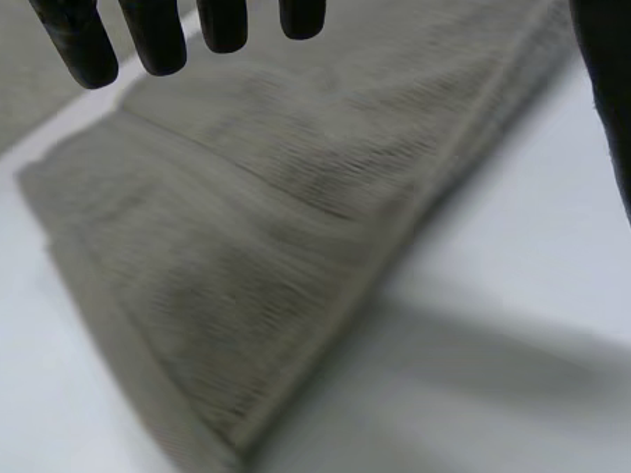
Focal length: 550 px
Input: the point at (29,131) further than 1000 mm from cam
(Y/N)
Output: N
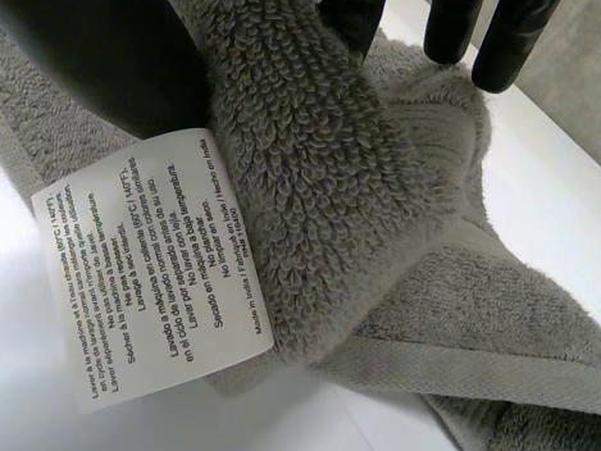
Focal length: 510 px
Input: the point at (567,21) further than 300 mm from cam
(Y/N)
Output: Y
